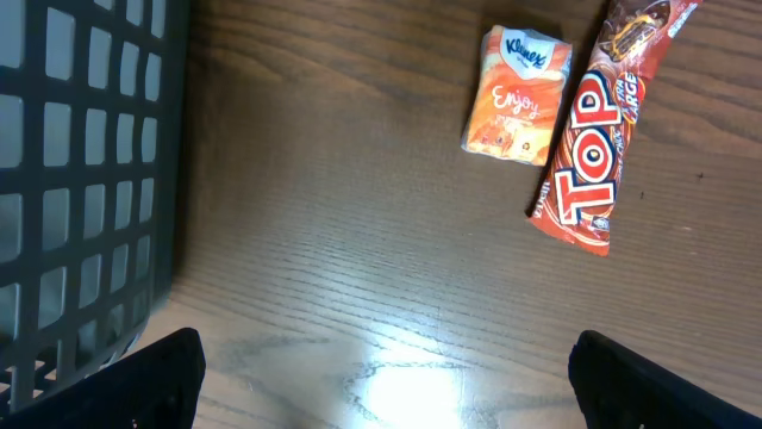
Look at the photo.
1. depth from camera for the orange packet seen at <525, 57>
Roughly 22.3 centimetres from the viewpoint.
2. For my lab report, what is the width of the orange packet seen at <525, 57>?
I'd put it at 5.0 centimetres.
